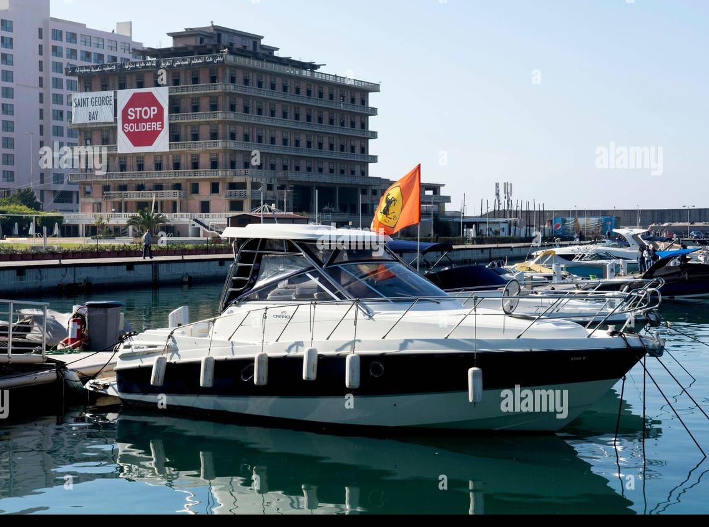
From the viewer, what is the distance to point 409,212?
60.0ft

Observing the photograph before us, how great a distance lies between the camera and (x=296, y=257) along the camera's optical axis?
49.5ft

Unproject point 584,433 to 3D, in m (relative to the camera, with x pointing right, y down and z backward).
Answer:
(3.78, 2.80, -14.08)

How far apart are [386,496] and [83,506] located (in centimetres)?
385

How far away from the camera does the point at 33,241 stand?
67382mm

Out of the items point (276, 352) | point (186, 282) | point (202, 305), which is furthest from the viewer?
point (186, 282)

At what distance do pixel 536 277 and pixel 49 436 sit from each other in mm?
24482

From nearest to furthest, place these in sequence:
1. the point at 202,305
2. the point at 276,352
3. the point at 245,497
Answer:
the point at 245,497, the point at 276,352, the point at 202,305

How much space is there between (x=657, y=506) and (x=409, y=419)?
380 cm

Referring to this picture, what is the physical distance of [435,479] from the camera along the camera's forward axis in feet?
38.1

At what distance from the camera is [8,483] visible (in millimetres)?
11677

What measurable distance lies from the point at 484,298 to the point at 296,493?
4.11m

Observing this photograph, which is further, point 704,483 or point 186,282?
point 186,282

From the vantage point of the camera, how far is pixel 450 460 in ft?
40.5

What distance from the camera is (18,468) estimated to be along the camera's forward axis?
40.4ft

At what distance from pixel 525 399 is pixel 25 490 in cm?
708

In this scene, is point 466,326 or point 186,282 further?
point 186,282

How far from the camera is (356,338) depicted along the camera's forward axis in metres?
13.2

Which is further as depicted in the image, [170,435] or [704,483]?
[170,435]

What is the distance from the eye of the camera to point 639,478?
11.7 metres

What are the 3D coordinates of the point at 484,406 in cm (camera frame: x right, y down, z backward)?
(193, 212, -1269)

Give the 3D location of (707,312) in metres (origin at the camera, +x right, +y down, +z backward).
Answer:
(13.64, 1.91, -33.12)

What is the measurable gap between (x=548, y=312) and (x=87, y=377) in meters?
8.92
